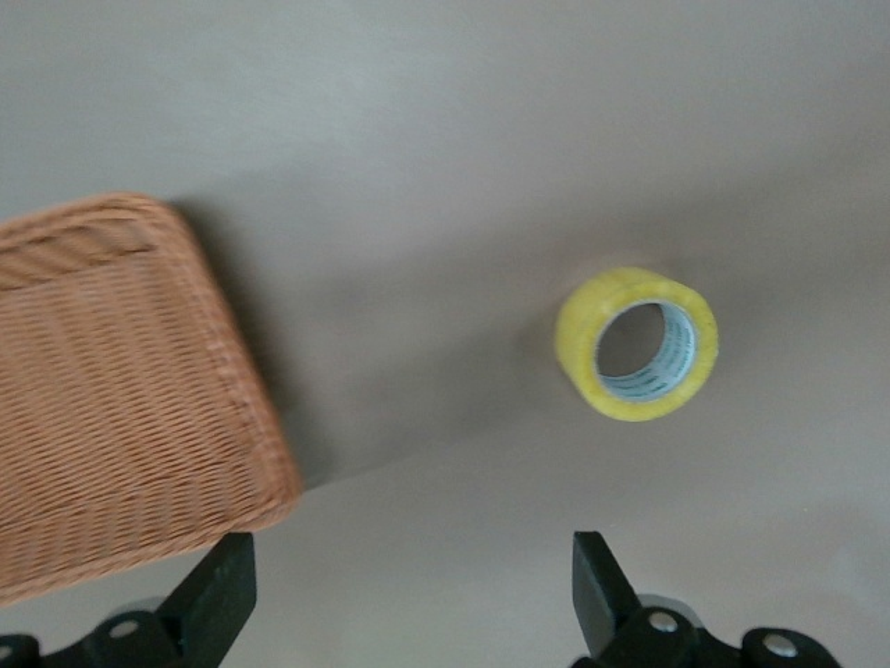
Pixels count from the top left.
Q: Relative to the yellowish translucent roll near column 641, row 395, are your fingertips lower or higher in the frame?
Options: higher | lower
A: lower
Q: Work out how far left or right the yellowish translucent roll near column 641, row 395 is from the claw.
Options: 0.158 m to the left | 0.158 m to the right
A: 0.158 m to the right
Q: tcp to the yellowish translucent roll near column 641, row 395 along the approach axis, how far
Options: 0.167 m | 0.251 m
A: 0.251 m
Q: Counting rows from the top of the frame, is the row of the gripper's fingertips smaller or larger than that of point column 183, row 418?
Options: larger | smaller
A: larger
